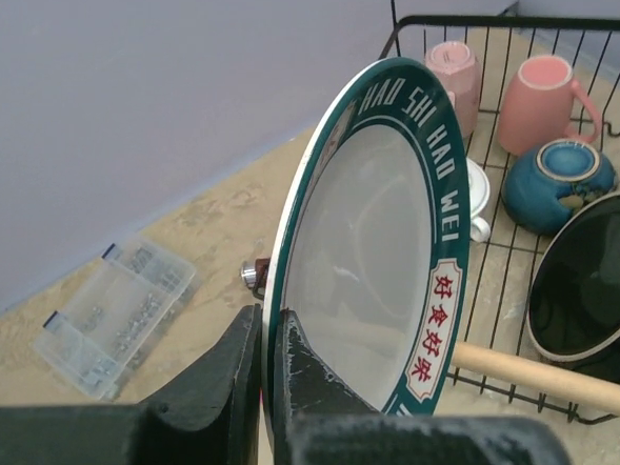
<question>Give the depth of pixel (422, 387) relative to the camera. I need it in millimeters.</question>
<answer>264 millimeters.</answer>
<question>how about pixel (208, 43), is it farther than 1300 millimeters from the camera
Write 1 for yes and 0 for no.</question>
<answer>0</answer>
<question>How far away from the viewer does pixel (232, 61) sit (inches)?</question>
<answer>23.9 inches.</answer>
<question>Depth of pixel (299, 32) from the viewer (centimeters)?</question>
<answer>63.1 centimeters.</answer>
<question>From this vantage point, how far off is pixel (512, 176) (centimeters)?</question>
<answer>54.3 centimeters.</answer>
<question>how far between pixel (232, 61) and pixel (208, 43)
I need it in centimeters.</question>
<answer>4.3 centimeters.</answer>
